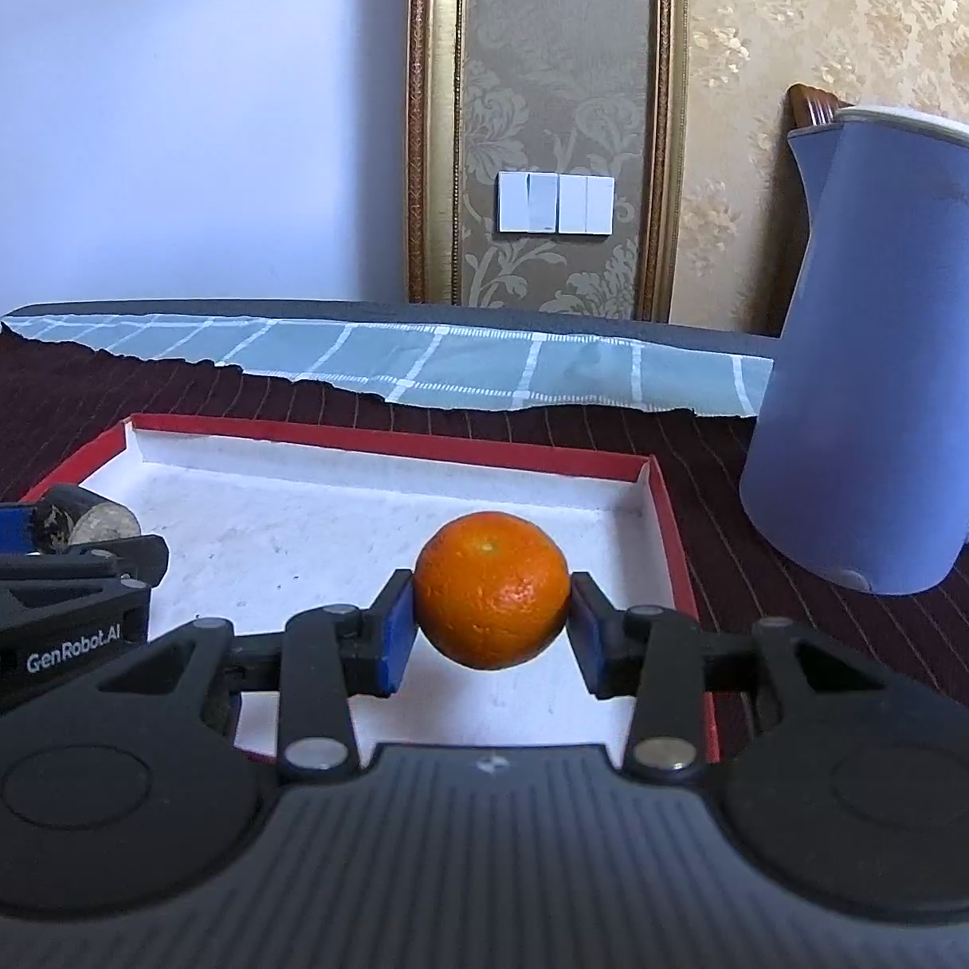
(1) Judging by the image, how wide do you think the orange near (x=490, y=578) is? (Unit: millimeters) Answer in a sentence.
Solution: For the orange near (x=490, y=578), the width is 35 millimeters.
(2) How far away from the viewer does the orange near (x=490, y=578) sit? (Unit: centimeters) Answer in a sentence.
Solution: The z-distance from the camera to the orange near (x=490, y=578) is 12.7 centimeters.
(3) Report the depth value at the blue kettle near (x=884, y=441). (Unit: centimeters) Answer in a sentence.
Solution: The blue kettle near (x=884, y=441) sits 23.2 centimeters from the camera.
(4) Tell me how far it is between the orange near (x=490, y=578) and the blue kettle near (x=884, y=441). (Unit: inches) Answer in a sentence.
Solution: The segment joining the orange near (x=490, y=578) and the blue kettle near (x=884, y=441) has a length of 8.3 inches.
